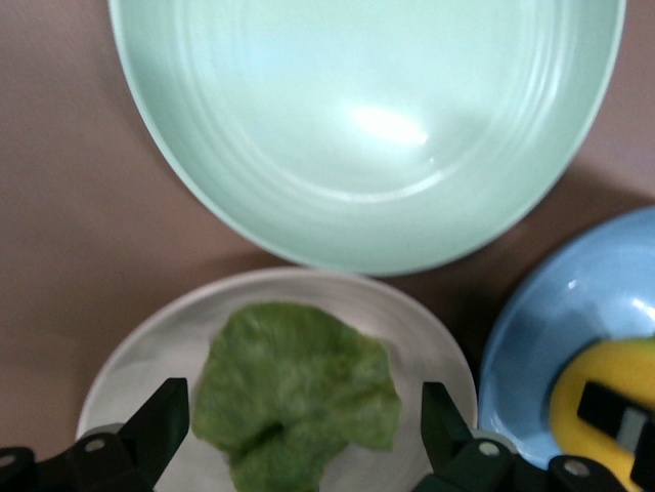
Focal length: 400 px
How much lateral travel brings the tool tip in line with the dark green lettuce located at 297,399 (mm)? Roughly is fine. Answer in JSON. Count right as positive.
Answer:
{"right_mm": -5}
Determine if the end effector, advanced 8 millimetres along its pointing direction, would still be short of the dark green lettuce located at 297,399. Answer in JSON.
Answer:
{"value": true}
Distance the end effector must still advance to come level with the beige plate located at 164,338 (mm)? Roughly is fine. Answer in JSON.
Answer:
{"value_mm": 21}
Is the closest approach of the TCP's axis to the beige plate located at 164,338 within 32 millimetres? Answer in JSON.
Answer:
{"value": false}
